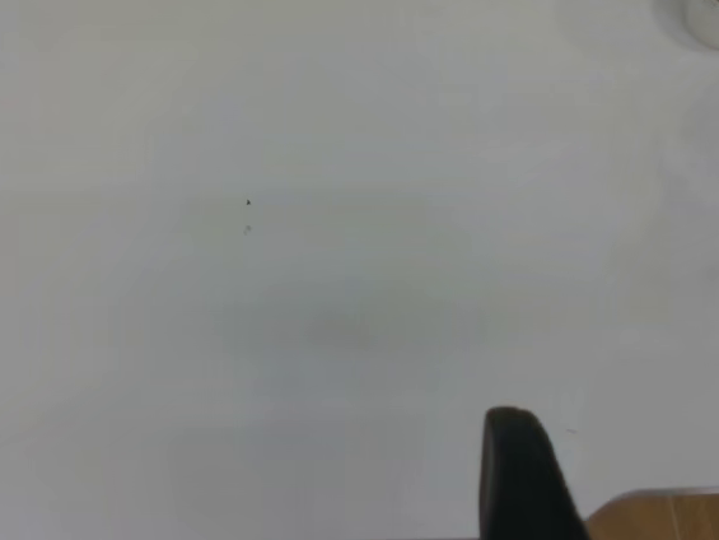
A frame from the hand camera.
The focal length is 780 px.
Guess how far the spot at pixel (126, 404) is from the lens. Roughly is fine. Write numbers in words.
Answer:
four hundred ninety-five millimetres
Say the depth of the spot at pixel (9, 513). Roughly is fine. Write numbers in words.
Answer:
four hundred sixty-five millimetres
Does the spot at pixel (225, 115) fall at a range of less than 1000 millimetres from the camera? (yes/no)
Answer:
yes
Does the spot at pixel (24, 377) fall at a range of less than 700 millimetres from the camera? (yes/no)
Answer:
yes
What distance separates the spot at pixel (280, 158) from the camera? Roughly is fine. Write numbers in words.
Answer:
five hundred seventy-nine millimetres
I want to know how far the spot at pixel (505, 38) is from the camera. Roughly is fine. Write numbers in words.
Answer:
six hundred twenty-eight millimetres
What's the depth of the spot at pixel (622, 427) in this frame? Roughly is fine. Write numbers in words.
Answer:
four hundred eighty-three millimetres
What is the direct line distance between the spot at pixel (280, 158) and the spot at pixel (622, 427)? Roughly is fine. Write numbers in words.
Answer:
three hundred one millimetres
